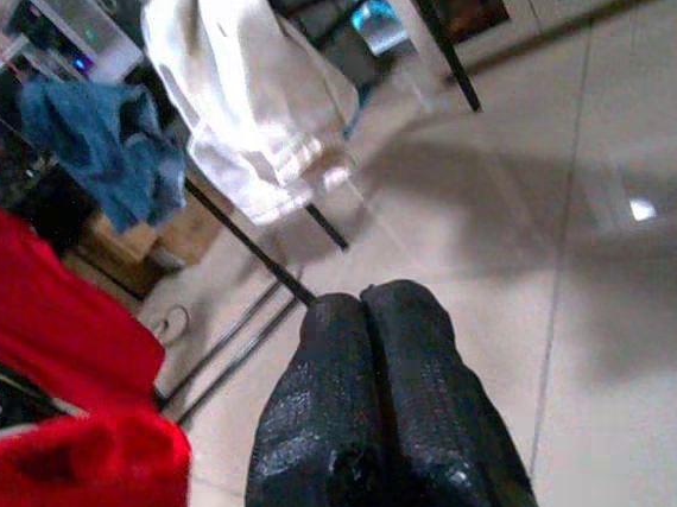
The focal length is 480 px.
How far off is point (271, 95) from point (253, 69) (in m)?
0.020

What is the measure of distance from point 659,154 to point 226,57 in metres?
0.849

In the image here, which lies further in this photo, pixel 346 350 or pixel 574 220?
pixel 574 220

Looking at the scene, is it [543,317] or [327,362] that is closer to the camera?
[327,362]

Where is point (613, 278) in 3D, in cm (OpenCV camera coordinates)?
(46.3, 4.2, 80.8)

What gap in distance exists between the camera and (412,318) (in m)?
0.080

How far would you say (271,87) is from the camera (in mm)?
322

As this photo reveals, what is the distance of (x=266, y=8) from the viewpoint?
0.315m

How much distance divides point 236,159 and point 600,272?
69.0 centimetres

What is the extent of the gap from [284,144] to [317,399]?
0.285 meters

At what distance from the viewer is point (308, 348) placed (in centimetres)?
7.1

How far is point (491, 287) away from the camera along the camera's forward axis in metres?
0.918

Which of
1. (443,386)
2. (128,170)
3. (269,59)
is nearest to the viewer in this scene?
(443,386)

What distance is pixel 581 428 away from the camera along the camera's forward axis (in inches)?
26.71

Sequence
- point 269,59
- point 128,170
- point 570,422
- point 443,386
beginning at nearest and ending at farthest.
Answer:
point 443,386, point 269,59, point 570,422, point 128,170

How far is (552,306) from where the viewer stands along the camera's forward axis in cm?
83.0

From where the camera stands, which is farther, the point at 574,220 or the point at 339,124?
the point at 574,220

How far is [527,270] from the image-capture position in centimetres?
89.9

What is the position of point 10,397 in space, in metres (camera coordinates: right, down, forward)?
(-0.781, 0.341, 1.086)

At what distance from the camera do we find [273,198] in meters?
0.427

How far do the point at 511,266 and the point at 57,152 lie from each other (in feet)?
3.161

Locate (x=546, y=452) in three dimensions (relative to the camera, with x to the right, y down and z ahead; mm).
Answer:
(300, 288, 684)

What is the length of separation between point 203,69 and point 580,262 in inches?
28.99
